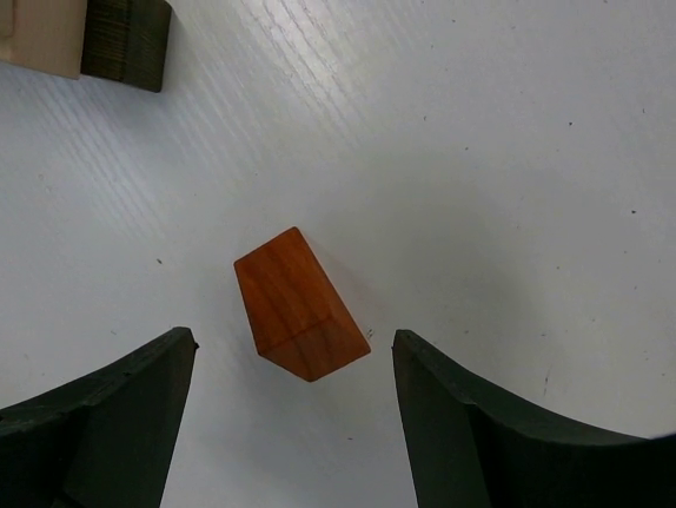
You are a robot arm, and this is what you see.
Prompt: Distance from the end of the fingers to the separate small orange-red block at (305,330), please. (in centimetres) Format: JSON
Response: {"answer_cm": 0.8}

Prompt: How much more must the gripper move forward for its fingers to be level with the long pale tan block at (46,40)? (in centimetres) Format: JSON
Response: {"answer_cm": 4.4}

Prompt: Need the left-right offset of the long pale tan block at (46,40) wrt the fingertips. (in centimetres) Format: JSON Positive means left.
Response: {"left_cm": 6.4}

